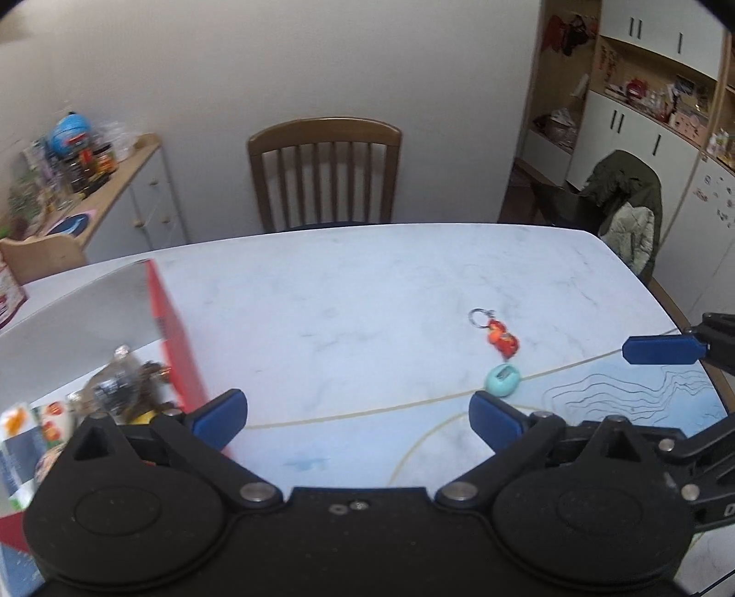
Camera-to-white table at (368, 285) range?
Approximately 0.441 m.
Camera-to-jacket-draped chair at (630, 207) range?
Approximately 1.022 m.
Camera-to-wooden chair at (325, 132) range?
Approximately 0.908 m.
